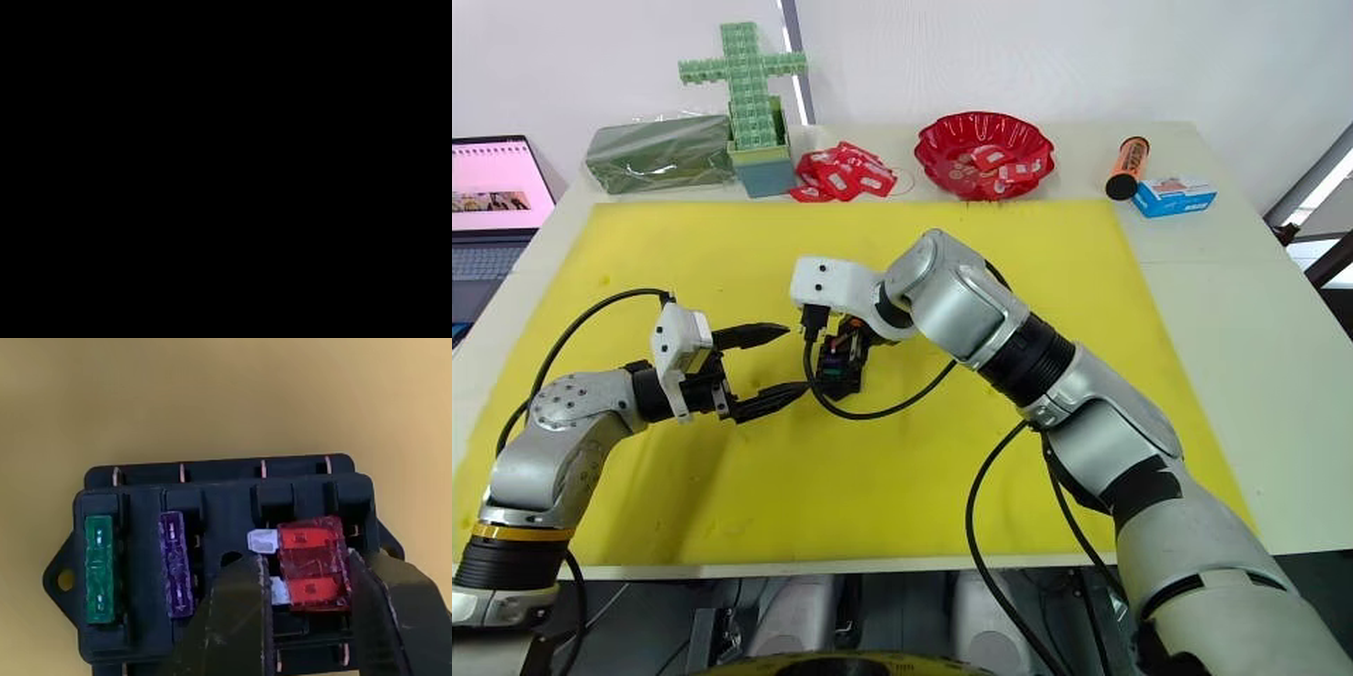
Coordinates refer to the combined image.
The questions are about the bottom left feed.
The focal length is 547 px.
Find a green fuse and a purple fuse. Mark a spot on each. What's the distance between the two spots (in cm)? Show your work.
Green fuse: at (102, 567), depth ≈ 10.4 cm
Purple fuse: at (175, 561), depth ≈ 10.7 cm
Difference across the image ≈ 1.4 cm
Depth difference = 10.7 − 10.4 = 0.3 cm
Total distance = √(difference across the image² + depth difference²) = √(1.4² + 0.3²) = 1.4 cm
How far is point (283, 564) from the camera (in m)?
0.107
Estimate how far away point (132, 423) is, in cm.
13.2
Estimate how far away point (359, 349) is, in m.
0.141
